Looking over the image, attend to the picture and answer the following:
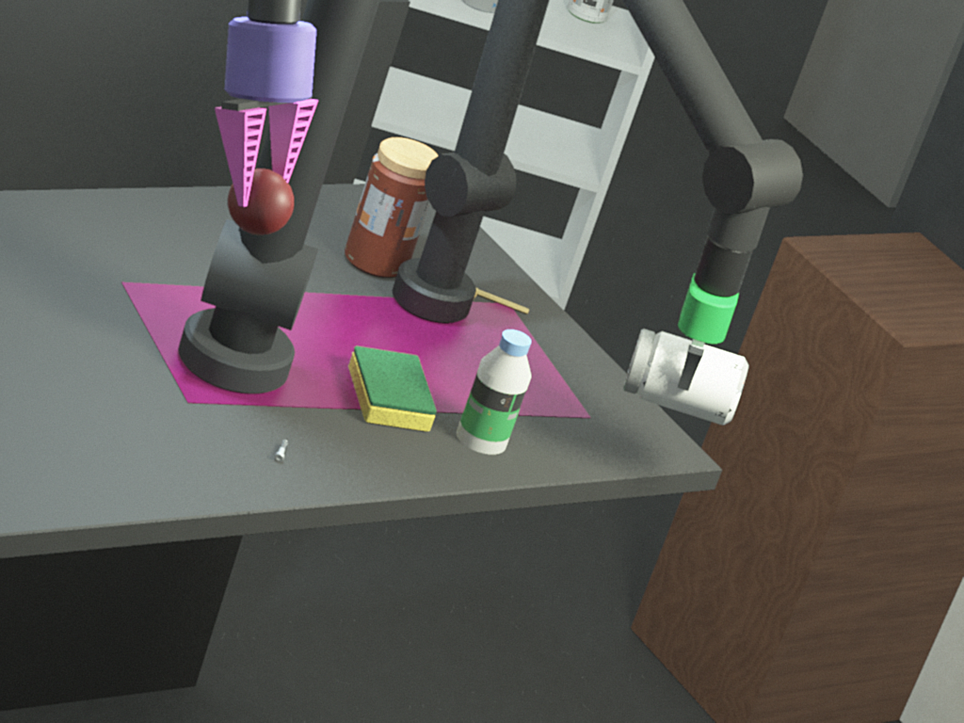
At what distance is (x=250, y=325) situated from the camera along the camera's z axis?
10.409 feet

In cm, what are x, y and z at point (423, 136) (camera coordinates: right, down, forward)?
(-9.2, -35.3, 495.7)

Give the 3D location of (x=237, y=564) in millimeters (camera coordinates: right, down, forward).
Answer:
(-352, 293, 4563)

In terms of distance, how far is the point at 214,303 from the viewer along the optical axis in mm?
3168

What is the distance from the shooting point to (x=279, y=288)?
3.140 m

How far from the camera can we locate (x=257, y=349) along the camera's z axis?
3192 mm

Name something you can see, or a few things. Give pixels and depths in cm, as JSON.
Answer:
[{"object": "ball", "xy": [263, 203], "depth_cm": 268.5}, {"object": "jar", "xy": [666, 373], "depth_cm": 318.2}]

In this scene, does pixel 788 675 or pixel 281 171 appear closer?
pixel 281 171

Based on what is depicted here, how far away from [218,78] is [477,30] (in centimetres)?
285.9

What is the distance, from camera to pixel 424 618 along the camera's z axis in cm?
458.5

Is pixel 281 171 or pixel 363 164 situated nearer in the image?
pixel 281 171

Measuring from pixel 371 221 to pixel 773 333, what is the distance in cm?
111.0

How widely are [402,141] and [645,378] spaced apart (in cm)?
45.9

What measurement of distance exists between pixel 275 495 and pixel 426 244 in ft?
1.588

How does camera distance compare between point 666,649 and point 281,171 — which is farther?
point 666,649

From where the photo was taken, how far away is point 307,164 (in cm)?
310.0

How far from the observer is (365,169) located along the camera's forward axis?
5803 millimetres

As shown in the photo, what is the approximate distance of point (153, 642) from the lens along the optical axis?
4185 mm
